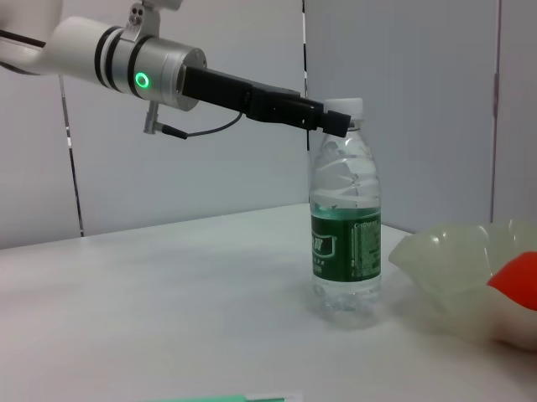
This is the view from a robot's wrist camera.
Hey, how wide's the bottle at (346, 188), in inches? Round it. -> It's about 2 in across.
